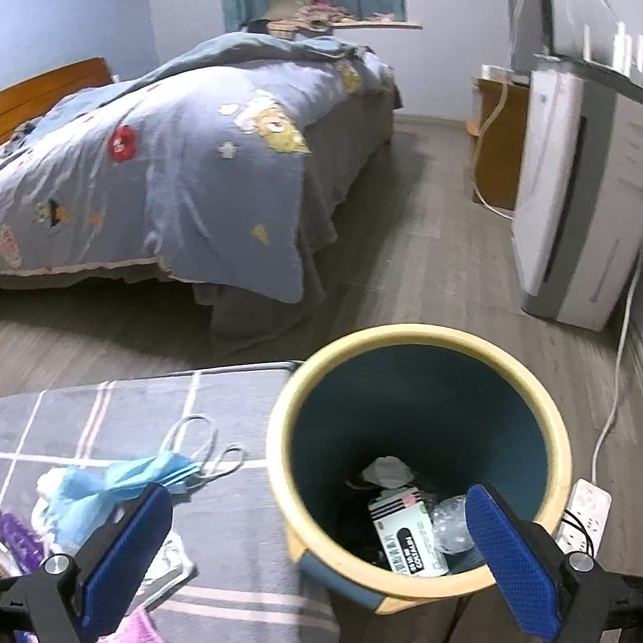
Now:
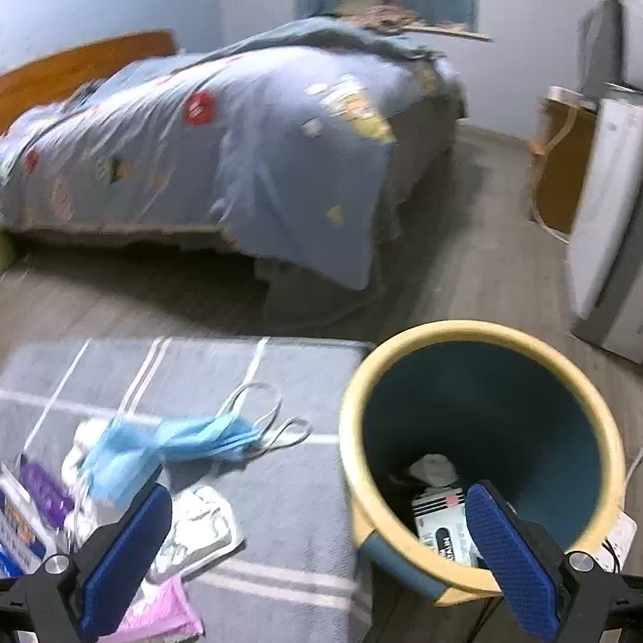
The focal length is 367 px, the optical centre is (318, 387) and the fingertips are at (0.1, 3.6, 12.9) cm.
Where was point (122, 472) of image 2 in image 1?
[82, 517]
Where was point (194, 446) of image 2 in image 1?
[139, 486]
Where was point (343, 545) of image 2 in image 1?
[283, 565]
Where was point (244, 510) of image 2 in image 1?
[192, 539]
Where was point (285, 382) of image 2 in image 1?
[219, 412]
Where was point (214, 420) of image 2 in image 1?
[156, 457]
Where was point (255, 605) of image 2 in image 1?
[213, 626]
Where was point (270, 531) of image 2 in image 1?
[217, 557]
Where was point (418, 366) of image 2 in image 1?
[349, 376]
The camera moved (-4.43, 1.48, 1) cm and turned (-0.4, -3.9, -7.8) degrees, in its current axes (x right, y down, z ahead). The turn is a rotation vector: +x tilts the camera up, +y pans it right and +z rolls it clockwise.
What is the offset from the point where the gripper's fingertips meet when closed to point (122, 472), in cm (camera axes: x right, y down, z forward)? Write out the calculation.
In image 1: (82, 517)
Lens distortion: too large to triangulate
Depth by eye ≈ 26.4 cm
Right of the camera ≈ -16.1 cm
Down from the camera ≈ 7.0 cm
Offset = (right, down, depth) − fingertips = (-16.1, 7.0, 26.4) − (0.1, 3.6, 12.9) = (-16.2, 3.4, 13.5) cm
Between the fingers? no
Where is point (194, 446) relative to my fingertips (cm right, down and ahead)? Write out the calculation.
In image 1: (139, 486)
Lens distortion: too large to triangulate
Depth by eye ≈ 27.8 cm
Right of the camera ≈ -9.9 cm
Down from the camera ≈ 4.7 cm
Offset = (right, down, depth) − fingertips = (-9.9, 4.7, 27.8) − (0.1, 3.6, 12.9) = (-10.0, 1.1, 14.9) cm
Between the fingers? no
